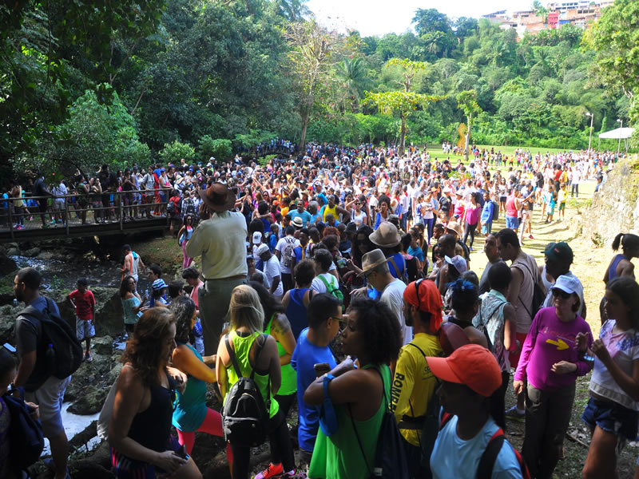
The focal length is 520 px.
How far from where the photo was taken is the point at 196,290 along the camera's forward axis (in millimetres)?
6113

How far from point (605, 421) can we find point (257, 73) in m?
29.2

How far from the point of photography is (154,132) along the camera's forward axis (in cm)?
2697

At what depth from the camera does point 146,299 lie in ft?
26.7

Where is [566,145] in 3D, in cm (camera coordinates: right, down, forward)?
(2550, -968, 5319)

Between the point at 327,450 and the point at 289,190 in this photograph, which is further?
the point at 289,190

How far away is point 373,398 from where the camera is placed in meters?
2.47

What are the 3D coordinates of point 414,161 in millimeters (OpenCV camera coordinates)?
(5511, -4534, 30016)

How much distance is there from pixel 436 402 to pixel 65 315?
10124mm

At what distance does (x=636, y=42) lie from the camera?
23094mm

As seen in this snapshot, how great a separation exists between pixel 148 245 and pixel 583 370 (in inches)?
578

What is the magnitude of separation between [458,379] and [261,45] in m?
32.7

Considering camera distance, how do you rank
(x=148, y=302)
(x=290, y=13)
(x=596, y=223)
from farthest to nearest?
(x=290, y=13), (x=596, y=223), (x=148, y=302)

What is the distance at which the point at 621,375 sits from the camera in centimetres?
297

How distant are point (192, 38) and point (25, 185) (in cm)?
1271

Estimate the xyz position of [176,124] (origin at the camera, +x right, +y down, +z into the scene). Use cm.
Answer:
(-792, -638, 2848)

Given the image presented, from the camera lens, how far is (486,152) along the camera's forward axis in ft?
142

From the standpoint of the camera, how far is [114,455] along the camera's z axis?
288 centimetres

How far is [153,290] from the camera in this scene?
22.4 ft

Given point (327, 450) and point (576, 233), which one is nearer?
point (327, 450)

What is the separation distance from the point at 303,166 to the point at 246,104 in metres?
8.34

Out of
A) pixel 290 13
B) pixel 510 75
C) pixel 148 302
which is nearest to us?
pixel 148 302

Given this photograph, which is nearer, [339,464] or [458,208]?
[339,464]
